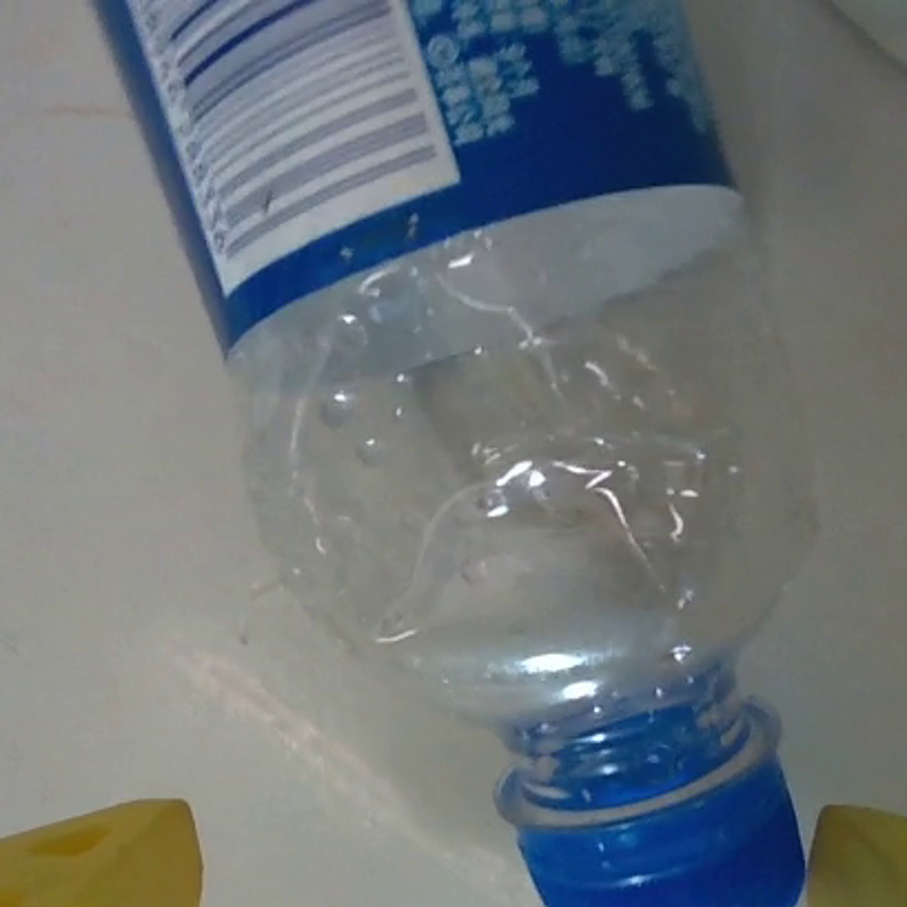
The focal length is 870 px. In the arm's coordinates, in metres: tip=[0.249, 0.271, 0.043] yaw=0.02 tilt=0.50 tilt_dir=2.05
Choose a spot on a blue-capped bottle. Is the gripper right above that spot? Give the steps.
Blue-capped bottle: pixel (380, 245)
Spot straight below the gripper: (552, 768)
Error right in the picture ≈ -0.006 m
Error up in the picture ≈ 0.058 m
Picture right, in the arm's axes = (cos(yaw), sin(yaw)) = (cos(0.02), sin(0.02)) = (1.000, 0.020)
Picture up, in the arm's axes = (-sin(yaw), cos(yaw)) = (-0.020, 1.000)
Move = error right * picture right + error up * picture up = -0.006 * (1.000, 0.020) + 0.058 * (-0.020, 1.000) = (-0.007, 0.058) m
New position = tip + move = (0.249, 0.271) + (-0.007, 0.058) = (0.242, 0.329) m
Distance to move = sqrt((-0.007)^2 + 0.058^2) = 0.058 m
Lined up (within 0.02 m)? 0.058 >= 0.02, so no
